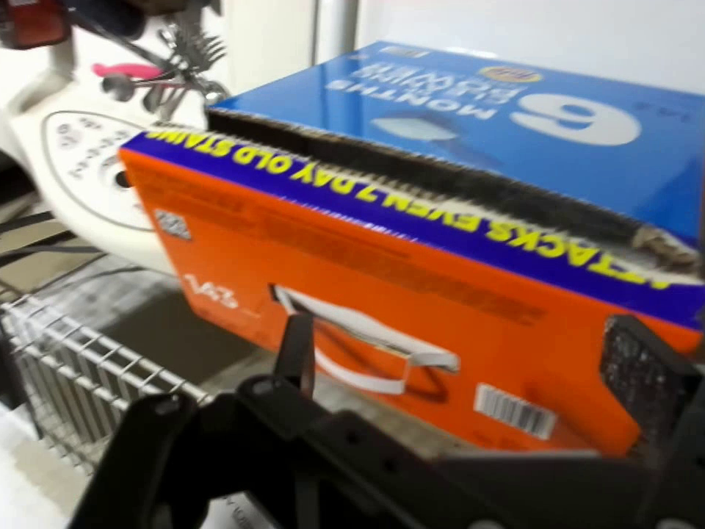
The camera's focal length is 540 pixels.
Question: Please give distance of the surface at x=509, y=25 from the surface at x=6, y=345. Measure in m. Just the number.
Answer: 0.582

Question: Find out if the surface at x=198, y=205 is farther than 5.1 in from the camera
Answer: Yes

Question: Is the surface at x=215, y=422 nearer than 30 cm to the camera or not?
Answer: Yes

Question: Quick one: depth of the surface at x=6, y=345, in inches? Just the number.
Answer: 22.2

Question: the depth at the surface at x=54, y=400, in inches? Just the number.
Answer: 24.2

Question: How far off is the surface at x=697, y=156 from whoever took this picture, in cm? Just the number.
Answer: 30.6

